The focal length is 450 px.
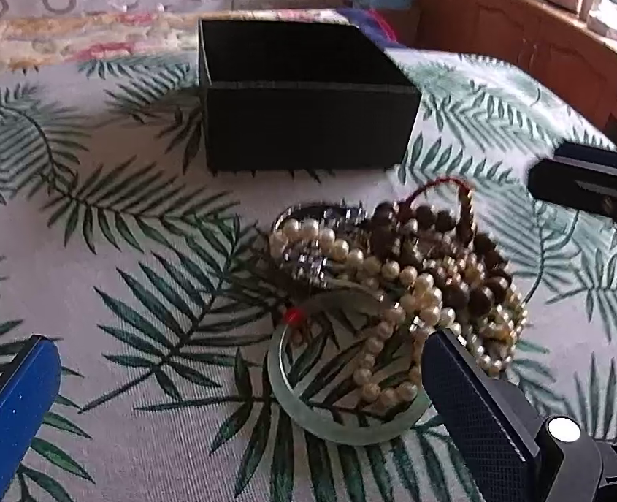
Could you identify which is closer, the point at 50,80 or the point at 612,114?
the point at 50,80

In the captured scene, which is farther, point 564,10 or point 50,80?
point 564,10

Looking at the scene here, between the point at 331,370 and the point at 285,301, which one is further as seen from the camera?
the point at 285,301

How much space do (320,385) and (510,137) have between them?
0.29 metres

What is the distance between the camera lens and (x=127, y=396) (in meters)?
0.16

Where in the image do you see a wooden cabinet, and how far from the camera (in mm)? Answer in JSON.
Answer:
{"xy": [534, 42], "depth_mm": 1299}

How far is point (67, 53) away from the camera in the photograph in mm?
994

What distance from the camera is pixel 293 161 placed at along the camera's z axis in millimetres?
264

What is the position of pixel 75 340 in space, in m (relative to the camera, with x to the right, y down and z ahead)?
(-0.095, 0.039, 0.167)

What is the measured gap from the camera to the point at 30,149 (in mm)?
249

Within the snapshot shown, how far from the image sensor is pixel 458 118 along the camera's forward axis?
0.36 metres

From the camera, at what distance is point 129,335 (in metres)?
0.17

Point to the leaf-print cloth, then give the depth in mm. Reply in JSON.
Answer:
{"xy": [23, 224], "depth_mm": 204}

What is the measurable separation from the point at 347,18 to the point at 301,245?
1.45 m

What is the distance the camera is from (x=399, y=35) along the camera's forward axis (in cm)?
181.2

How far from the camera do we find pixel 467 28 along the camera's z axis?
1576 mm

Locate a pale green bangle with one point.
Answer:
(315, 421)

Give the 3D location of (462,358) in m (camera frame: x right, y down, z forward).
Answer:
(0.037, 0.025, 0.099)

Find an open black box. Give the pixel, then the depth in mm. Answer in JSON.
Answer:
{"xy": [301, 99], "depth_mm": 234}

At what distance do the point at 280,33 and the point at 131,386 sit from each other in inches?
10.84

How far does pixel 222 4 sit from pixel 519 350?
2152mm
